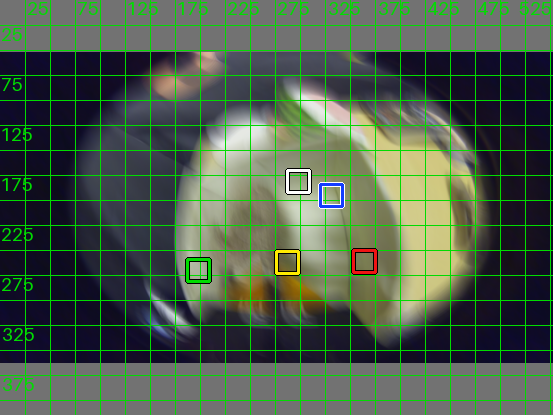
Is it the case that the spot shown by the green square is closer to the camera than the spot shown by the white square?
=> yes
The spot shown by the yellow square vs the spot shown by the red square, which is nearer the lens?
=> the spot shown by the red square
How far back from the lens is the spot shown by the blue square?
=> approximately 24.1cm
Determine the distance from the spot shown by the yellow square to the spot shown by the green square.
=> approximately 14.3cm
